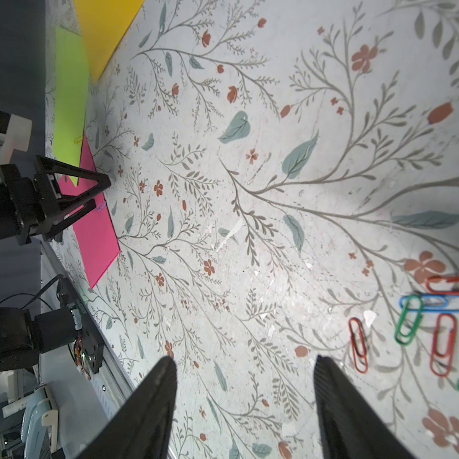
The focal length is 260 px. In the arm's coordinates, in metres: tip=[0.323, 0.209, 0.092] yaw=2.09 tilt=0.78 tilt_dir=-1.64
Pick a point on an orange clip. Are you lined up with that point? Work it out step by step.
Orange clip: at (355, 346)
Spot straight below the gripper: (335, 307)
Gap right in the picture ≈ 0.012 m
Gap up in the picture ≈ -0.019 m
Picture right, in the arm's axes = (cos(yaw), sin(yaw)) = (cos(2.09), sin(2.09)) = (-0.496, 0.868)
Picture up, in the arm's axes = (-sin(yaw), cos(yaw)) = (-0.868, -0.496)
Move = gap right × picture right + gap up × picture up = 0.012 × (-0.496, 0.868) + (-0.019) × (-0.868, -0.496) = (0.011, 0.020) m
Target = tip + move = (0.323, 0.209) + (0.011, 0.020) = (0.334, 0.229) m
Distance to move = √(0.011² + 0.020²) = 0.023 m
Lined up (within 0.02 m)? 0.023 ≥ 0.02, so no
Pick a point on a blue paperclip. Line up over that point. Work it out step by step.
Blue paperclip: at (439, 306)
Spot straight below the gripper: (335, 307)
Gap right in the picture ≈ 0.051 m
Gap up in the picture ≈ 0.013 m
Picture right, in the arm's axes = (cos(yaw), sin(yaw)) = (cos(2.09), sin(2.09)) = (-0.496, 0.868)
Picture up, in the arm's axes = (-sin(yaw), cos(yaw)) = (-0.868, -0.496)
Move = gap right × picture right + gap up × picture up = 0.051 × (-0.496, 0.868) + 0.013 × (-0.868, -0.496) = (-0.037, 0.038) m
Target = tip + move = (0.323, 0.209) + (-0.037, 0.038) = (0.286, 0.247) m
Distance to move = √((-0.037)² + 0.038²) = 0.053 m
Lined up to begin with (within 0.02 m)? 0.053 ≥ 0.02, so no
